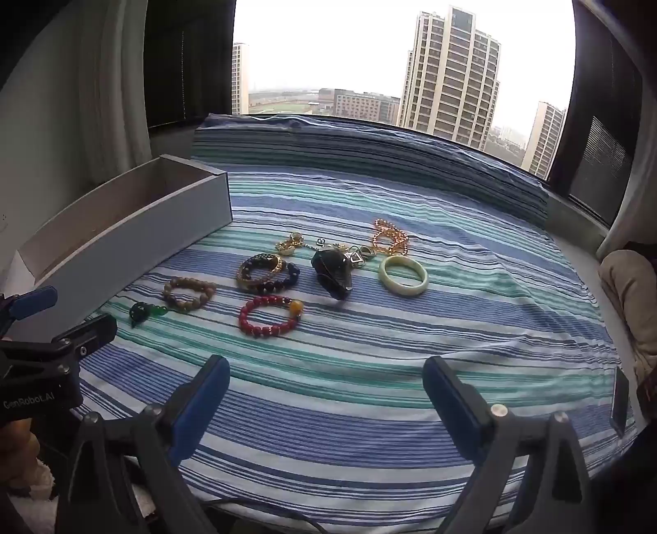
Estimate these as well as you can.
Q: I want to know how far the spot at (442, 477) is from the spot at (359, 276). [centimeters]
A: About 28.5 centimeters apart.
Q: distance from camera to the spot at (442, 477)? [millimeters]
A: Close to 172 millimeters.
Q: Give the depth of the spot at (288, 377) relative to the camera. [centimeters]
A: Looks like 24.8 centimeters.
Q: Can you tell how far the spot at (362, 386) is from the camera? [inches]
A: Close to 9.7 inches.
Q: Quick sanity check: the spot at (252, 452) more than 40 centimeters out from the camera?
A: No.
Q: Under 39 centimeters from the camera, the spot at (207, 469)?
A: Yes.
